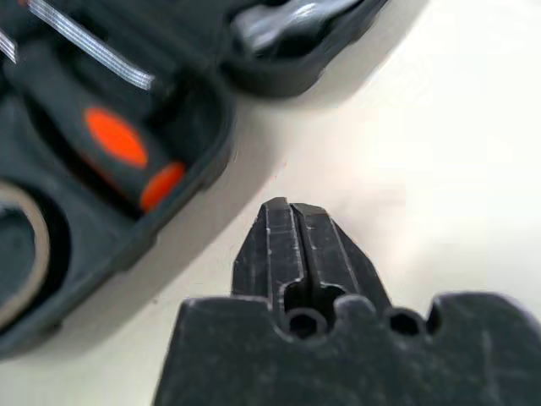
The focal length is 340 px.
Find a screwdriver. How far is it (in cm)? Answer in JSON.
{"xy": [121, 151], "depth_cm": 13.1}
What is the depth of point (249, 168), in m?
0.157
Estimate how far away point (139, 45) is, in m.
0.151
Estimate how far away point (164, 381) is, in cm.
5.0
